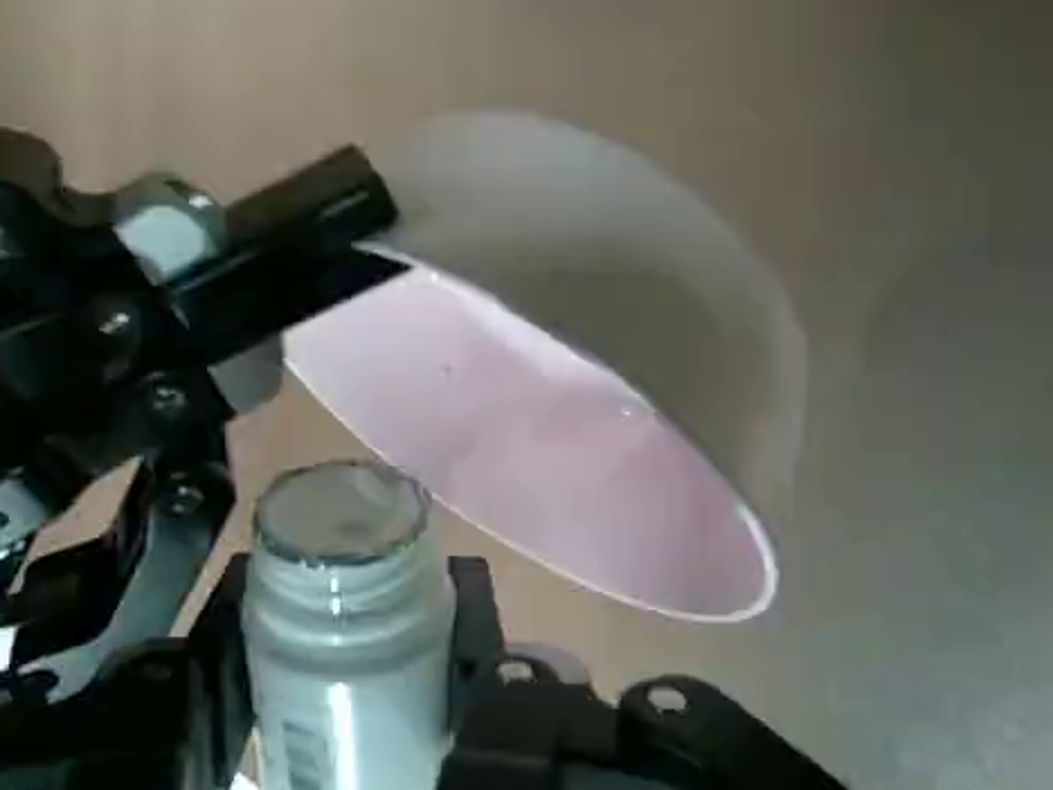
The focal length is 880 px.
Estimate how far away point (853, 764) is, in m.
0.345
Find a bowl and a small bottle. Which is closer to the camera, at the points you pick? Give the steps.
Bowl: pixel (552, 464), depth ~ 22.7 cm
Small bottle: pixel (347, 674), depth ~ 11.6 cm
Depths: 11.6 < 22.7
Closer to the camera: small bottle
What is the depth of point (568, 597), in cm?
38.9
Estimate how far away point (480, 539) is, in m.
0.403
